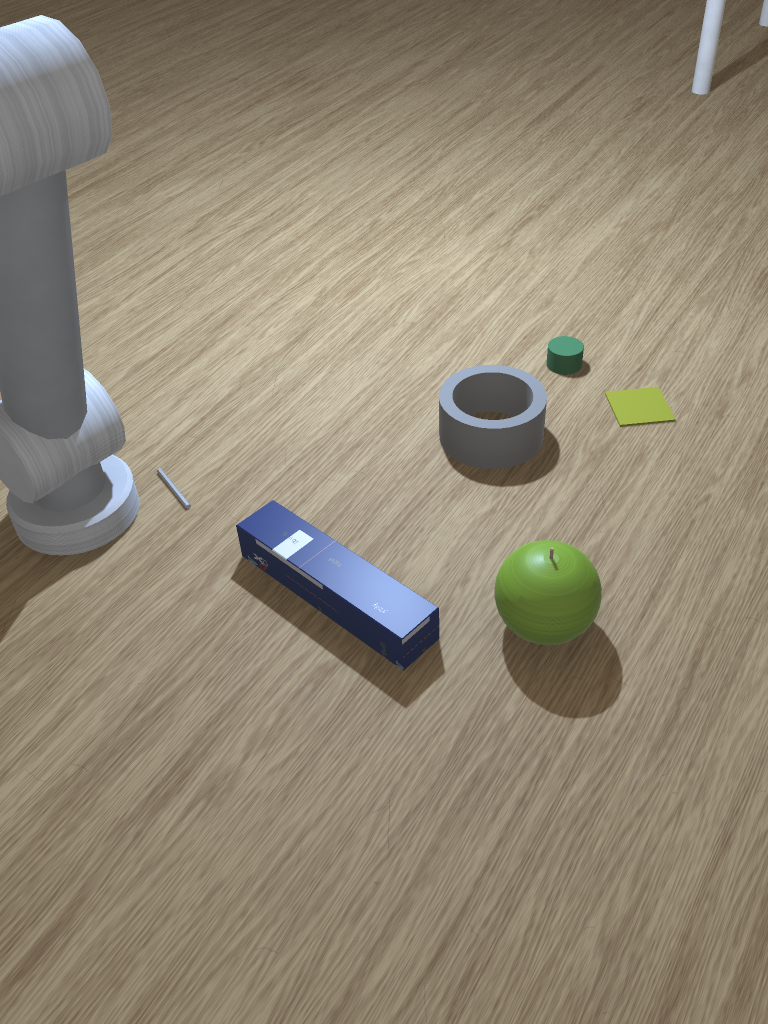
Camera distance of the point at (x=29, y=39) in inches?
21.8
Is the point at (x=79, y=149) nearer the camera than the tile @ (x=639, y=406) is?
yep
Is the point at (x=541, y=441) or is the point at (x=680, y=14) the farther one from the camera?
point at (x=680, y=14)
Measure the straight-line distance from the tile @ (x=639, y=406) to the cylinder @ (x=565, y=355). Answer in inches.
3.7
Looking at this photo, what's the depth of the cylinder @ (x=565, y=355) in inches?
39.3
For this image, determine the depth of the point at (x=391, y=963). Answer in inches.
22.8
Checking: how far is the point at (x=352, y=533) from my camera right now in inches?
33.5
